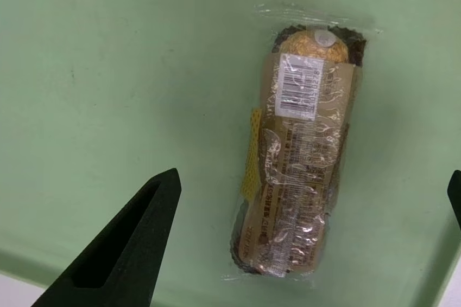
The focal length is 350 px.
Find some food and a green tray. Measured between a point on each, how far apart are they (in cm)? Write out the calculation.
Food: at (293, 163), depth ~ 15.4 cm
Green tray: at (41, 109), depth ~ 19.6 cm
Offset in the image plane ~ 14.4 cm
Depth offset = 19.6 - 15.4 = 4.2 cm
Distance = sqrt(offset in the image plane**2 + depth offset**2) = sqrt(14.4**2 + 4.2**2) = 15.0 cm
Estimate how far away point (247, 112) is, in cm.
18.3
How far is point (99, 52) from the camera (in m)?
0.185
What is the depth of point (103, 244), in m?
0.083
